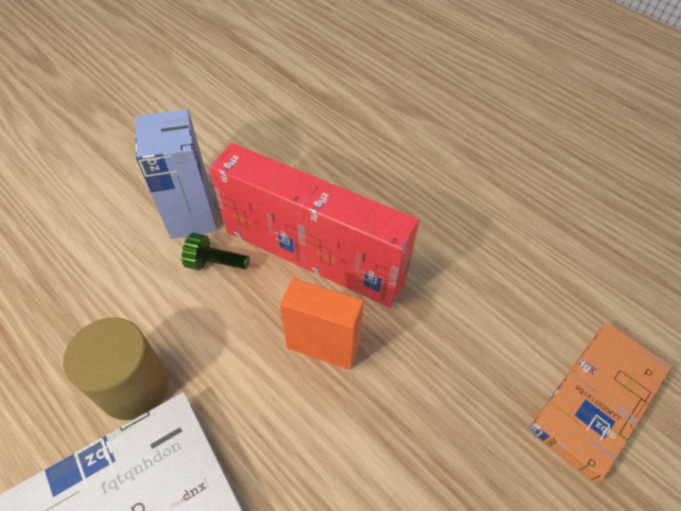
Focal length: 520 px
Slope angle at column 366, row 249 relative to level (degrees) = 90
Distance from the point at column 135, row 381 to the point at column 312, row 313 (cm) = 11.6
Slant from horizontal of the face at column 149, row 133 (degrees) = 0
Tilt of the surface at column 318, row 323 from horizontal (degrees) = 90
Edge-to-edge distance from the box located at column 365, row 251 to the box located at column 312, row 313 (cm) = 3.9
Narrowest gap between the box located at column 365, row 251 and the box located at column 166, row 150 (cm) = 0.8
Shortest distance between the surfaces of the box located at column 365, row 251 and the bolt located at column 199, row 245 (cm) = 1.8
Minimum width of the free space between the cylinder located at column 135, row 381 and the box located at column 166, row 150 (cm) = 10.3
